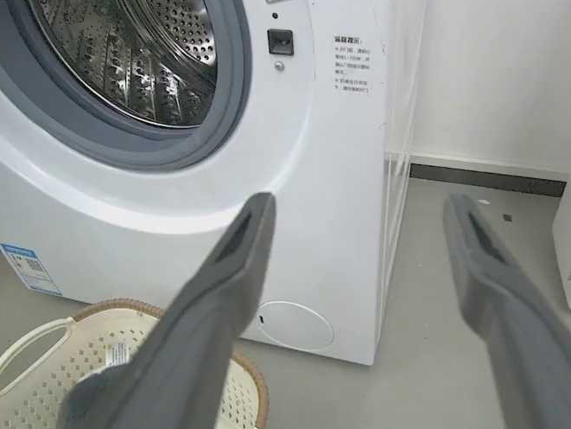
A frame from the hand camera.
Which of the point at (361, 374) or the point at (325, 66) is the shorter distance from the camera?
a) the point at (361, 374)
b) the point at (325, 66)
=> b
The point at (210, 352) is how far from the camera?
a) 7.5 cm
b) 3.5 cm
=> a
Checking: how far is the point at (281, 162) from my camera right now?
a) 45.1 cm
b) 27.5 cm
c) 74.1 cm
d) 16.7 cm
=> a
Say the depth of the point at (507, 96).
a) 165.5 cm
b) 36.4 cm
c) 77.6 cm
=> c
